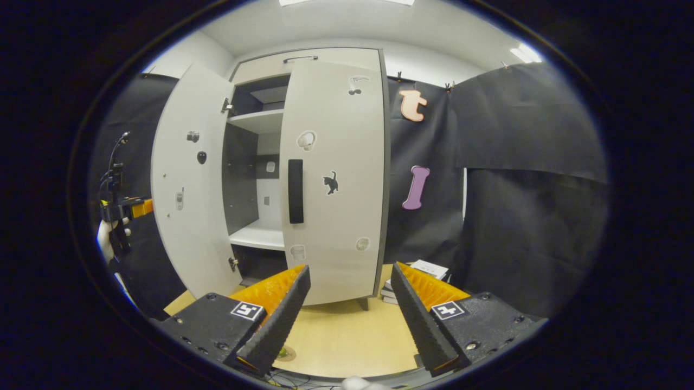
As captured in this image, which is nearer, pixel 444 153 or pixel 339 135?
pixel 339 135

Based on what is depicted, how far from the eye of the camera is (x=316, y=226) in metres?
0.400

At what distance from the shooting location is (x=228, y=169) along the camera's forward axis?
18.31 inches

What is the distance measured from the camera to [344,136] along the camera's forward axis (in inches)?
14.83

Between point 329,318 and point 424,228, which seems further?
point 424,228

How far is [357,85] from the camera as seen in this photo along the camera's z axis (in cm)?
35.6

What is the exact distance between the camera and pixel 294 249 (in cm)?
39.3

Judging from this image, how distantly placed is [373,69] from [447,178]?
881 millimetres

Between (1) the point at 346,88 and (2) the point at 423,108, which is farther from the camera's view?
(2) the point at 423,108

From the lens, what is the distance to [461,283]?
0.839 metres

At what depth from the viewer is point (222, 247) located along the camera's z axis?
0.414 meters

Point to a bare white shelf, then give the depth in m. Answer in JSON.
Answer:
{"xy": [257, 236], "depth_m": 0.516}

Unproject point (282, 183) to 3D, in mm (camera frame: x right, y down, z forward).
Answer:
(-141, -37, 352)

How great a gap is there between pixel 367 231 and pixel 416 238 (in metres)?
0.742

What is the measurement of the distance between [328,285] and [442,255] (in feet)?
3.243

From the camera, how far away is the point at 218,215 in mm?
416

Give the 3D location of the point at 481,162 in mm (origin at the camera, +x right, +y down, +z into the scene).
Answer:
(756, -238, 751)

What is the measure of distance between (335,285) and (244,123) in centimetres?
67.1
